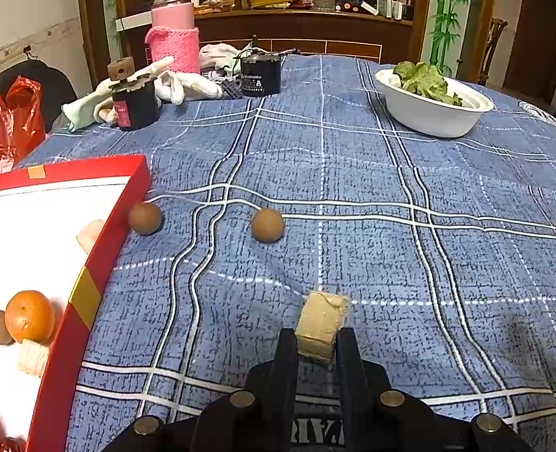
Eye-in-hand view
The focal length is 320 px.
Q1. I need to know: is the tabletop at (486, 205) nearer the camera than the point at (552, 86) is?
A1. yes

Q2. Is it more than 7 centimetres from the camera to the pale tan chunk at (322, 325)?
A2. yes

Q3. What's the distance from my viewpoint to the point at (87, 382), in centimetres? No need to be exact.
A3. 13

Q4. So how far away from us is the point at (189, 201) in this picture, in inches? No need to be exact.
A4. 9

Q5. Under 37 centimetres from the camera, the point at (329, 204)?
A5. yes

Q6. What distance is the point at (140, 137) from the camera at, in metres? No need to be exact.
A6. 0.33

